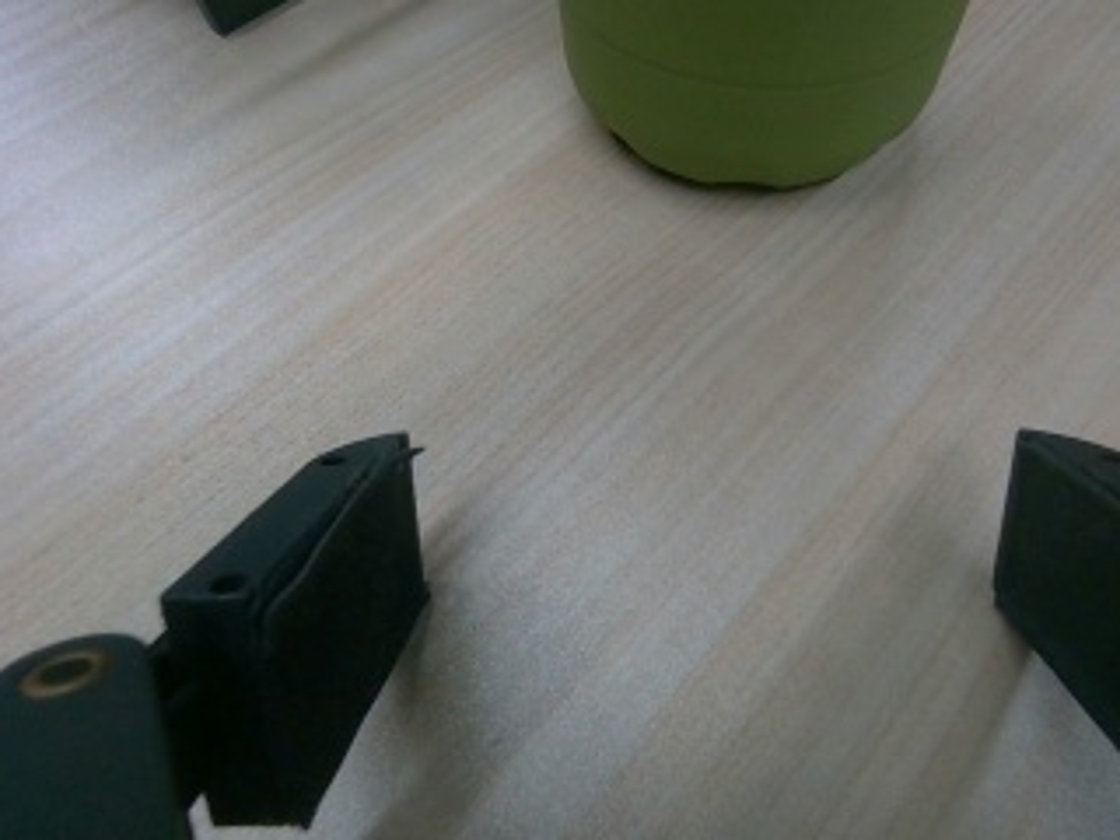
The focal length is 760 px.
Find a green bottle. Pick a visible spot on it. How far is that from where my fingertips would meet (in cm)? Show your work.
Where the fingertips would meet: pixel (712, 470), depth ~ 11.4 cm
Green bottle: pixel (764, 89), depth ~ 11.7 cm
Ahead = object depth - fingertip depth = 11.7 - 11.4 = 0.3 cm
Right of the fingertips ~ 0.8 cm
Down from the fingertips ~ -5.9 cm
Straight-line distance = sqrt(ahead**2 + right**2 + down**2) = sqrt(0.3**2 + 0.8**2 + (-5.9)**2) = 6.0 cm
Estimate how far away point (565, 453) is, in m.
0.114
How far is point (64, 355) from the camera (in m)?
0.123
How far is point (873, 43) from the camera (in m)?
0.112
